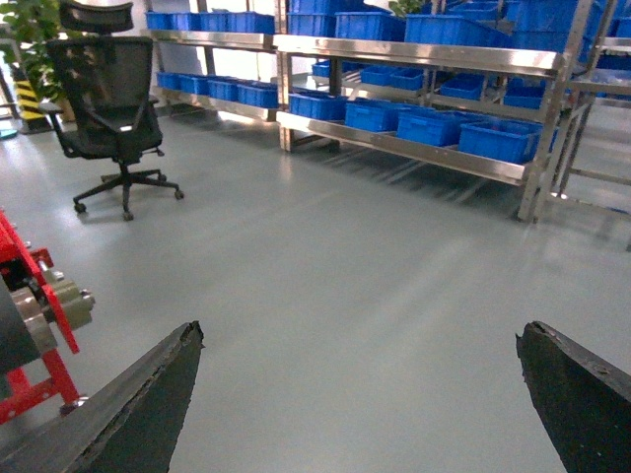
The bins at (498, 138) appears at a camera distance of 2.13 meters.
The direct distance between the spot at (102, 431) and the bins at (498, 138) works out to 2.37 meters.
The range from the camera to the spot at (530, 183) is 2.20 meters.
